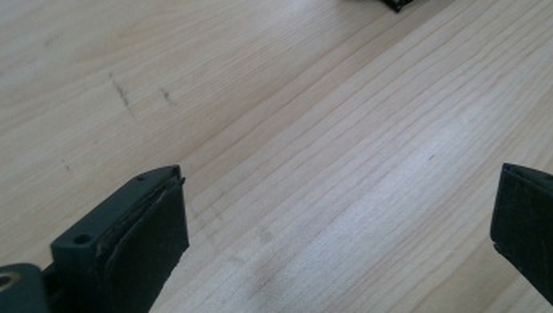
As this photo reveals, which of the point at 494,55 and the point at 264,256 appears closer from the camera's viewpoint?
the point at 264,256

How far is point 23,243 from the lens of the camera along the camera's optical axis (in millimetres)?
176

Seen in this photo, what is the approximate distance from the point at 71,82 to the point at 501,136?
0.796ft

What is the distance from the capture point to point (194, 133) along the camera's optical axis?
0.622ft

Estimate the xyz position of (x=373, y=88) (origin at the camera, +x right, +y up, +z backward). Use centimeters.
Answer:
(5.3, 3.7, -18.5)

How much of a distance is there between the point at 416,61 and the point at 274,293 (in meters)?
0.143

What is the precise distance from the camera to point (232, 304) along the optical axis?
149 mm

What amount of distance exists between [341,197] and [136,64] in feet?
0.484

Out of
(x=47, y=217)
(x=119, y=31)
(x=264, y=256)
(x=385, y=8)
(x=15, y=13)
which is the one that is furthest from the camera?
(x=15, y=13)

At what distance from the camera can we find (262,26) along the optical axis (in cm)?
21.6

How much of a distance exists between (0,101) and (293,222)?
0.193 m

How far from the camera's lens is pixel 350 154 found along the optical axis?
6.72 inches

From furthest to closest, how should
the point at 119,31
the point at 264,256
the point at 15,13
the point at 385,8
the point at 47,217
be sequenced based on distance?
the point at 15,13
the point at 119,31
the point at 385,8
the point at 47,217
the point at 264,256

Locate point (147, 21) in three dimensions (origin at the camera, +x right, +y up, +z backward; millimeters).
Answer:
(-83, 88, -232)

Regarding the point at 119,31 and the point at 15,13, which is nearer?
the point at 119,31

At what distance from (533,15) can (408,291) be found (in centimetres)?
17.5

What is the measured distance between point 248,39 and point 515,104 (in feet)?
0.501

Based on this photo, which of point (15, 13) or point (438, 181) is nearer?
point (438, 181)

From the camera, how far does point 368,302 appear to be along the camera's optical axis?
5.53 inches

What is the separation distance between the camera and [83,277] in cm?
6.1

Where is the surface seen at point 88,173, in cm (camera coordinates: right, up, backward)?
(-9.8, -0.9, -18.8)

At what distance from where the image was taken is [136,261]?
0.236 ft

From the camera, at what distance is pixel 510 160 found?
0.156 m
